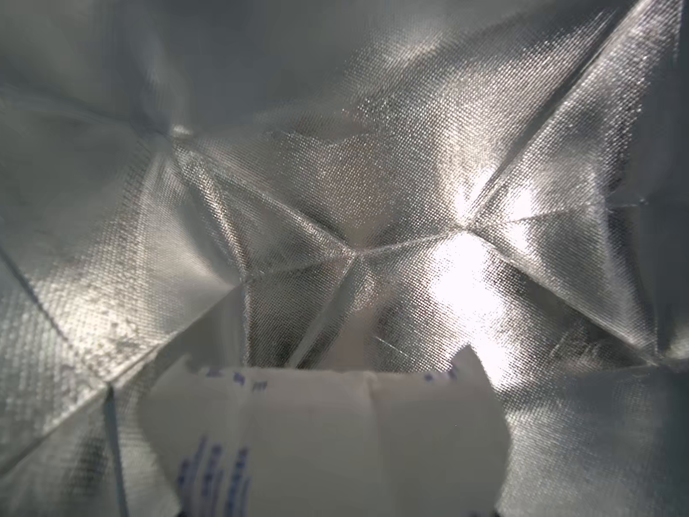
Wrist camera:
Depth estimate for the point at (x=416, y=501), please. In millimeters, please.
62 mm
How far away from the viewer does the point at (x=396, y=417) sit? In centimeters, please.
6.4 cm
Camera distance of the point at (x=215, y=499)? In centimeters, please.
6.4 cm
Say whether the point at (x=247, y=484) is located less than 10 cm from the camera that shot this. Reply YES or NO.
YES
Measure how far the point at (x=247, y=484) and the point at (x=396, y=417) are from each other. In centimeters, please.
4.0 cm
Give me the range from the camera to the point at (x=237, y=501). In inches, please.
2.5 in
